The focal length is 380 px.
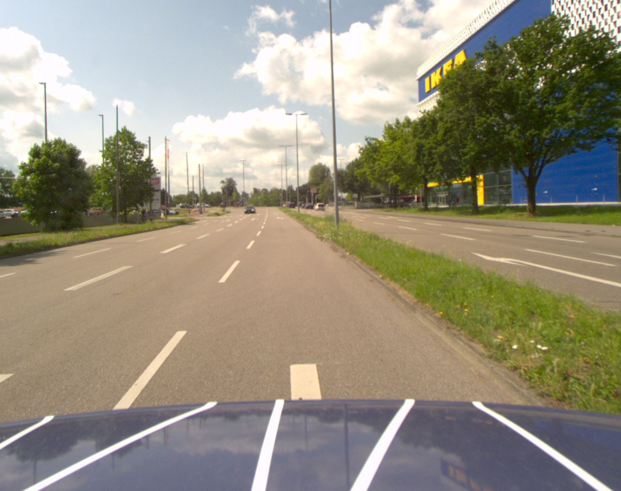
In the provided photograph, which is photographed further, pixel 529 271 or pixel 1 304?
pixel 529 271

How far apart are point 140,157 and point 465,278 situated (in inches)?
1563

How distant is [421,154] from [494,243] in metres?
27.2

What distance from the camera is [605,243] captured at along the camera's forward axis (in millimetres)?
15188

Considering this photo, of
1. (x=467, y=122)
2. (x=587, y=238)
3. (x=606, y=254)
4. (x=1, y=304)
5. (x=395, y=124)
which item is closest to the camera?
(x=1, y=304)

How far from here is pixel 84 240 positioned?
738 inches

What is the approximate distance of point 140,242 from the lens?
62.4 feet

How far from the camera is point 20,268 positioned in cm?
1123

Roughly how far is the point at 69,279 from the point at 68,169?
2060 centimetres

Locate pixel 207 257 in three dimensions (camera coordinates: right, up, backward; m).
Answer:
(-3.42, -0.38, -12.42)

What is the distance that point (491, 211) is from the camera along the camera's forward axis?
39764 millimetres

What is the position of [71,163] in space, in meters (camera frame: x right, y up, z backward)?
(-17.23, 5.84, -25.94)

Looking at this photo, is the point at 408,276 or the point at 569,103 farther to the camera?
the point at 569,103

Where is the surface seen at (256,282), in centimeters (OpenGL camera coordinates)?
(-120, -78, -839)

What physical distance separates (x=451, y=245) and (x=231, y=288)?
8.76 meters

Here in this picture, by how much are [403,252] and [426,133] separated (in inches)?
1325

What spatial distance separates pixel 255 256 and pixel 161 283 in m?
4.38

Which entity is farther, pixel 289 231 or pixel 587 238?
pixel 289 231

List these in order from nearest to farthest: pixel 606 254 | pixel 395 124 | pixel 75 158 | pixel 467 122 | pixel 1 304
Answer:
1. pixel 1 304
2. pixel 606 254
3. pixel 75 158
4. pixel 467 122
5. pixel 395 124

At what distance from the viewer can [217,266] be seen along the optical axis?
1065cm

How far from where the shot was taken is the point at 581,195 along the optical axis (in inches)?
1864

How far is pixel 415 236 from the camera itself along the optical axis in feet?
56.4

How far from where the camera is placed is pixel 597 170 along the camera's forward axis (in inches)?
1770
